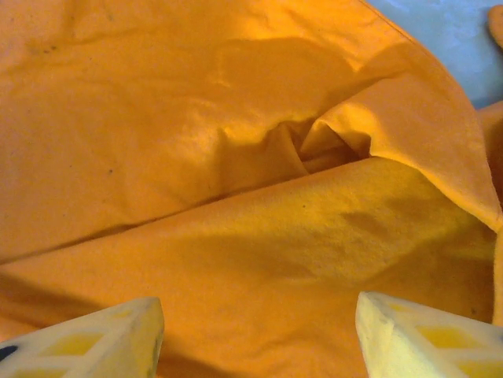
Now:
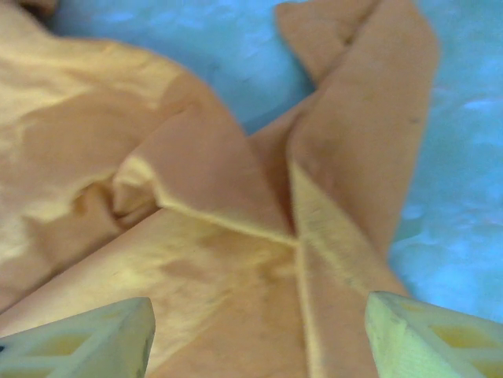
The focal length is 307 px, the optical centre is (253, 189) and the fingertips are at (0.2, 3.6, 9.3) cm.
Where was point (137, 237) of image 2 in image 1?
[341, 177]
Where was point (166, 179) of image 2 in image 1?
[389, 130]
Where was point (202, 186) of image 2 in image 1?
[426, 145]
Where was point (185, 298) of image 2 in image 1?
[362, 250]
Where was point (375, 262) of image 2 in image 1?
out of view
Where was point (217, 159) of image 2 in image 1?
[442, 125]
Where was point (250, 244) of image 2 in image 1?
[435, 218]
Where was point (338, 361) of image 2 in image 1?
out of view
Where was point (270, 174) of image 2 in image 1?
[488, 155]
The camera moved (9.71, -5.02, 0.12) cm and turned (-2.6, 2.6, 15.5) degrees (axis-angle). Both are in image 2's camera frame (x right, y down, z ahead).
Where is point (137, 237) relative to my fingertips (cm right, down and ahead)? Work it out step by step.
Match in image 1: (341, 177)
Lens distortion: small
Corrected for the turn = (341, 177) rotated by (2.6, -2.6, -15.5) degrees = (318, 142)
Shift in x = 318 − 137 = 181 px
Pixels from centre = 318 − 253 = 65 px
Depth = (focal length × move right − pixels from centre × move ahead) ÷ shift = (307 × 9.71 − 65 × 0.12) ÷ 181 = (2980.97 − 7.8) ÷ 181 = 2973.17 ÷ 181 = 16.4 cm
Right of the camera = (x − centre x) × depth ÷ focal length = (137 − 253) × 16.4 ÷ 307 = -6.2 cm
Down from the camera = (y − centre y) × depth ÷ focal length = (237 − 189) × 16.4 ÷ 307 = 2.6 cm
From the fingertips = (right, down, depth) − fingertips = (-6.2, 2.6, 16.4) − (0.2, 3.6, 9.3) = (-6.4, -1.0, 7.1) cm
Between the fingers? no
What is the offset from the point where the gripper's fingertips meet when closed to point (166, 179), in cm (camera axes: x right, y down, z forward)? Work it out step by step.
Match in image 1: (389, 130)
Lens distortion: small
Corrected for the turn = (389, 130) rotated by (2.6, -2.6, -15.5) degrees = (352, 84)
Shift in x = 352 − 166 = 186 px
Pixels from centre = 352 − 253 = 99 px
Depth = (focal length × move right − pixels from centre × move ahead) ÷ shift = (307 × 9.71 − 99 × 0.12) ÷ 186 = (2980.97 − 11.88) ÷ 186 = 2969.09 ÷ 186 = 16.0 cm
Right of the camera = (x − centre x) × depth ÷ focal length = (166 − 253) × 16.0 ÷ 307 = -4.5 cm
Down from the camera = (y − centre y) × depth ÷ focal length = (179 − 189) × 16.0 ÷ 307 = -0.5 cm
From the fingertips = (right, down, depth) − fingertips = (-4.5, -0.5, 16.0) − (0.2, 3.6, 9.3) = (-4.7, -4.1, 6.7) cm
Between the fingers? no
